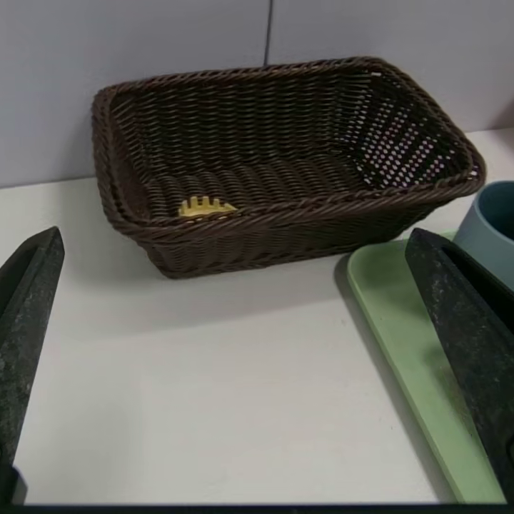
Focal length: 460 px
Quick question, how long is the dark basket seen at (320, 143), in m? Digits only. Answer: 0.295
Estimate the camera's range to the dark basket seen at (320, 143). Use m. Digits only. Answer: 0.501
